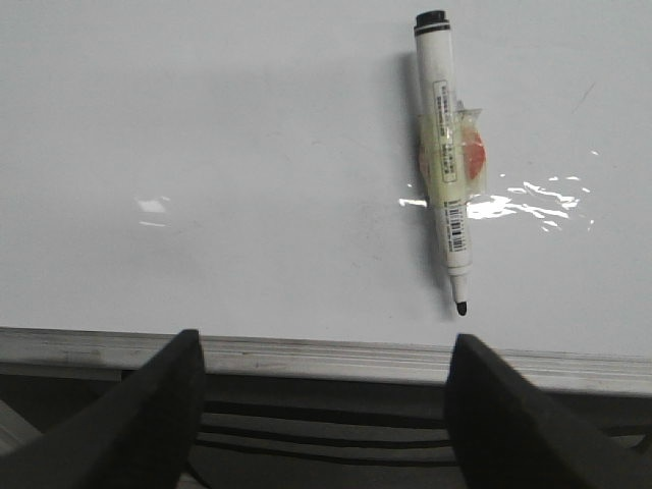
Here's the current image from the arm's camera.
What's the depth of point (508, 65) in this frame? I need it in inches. 9.3 in
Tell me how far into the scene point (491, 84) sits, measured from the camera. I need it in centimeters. 23.8 cm
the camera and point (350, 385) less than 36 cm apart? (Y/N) Y
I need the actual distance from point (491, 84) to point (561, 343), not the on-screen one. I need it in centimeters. 13.2 cm
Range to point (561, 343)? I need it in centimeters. 25.1 cm
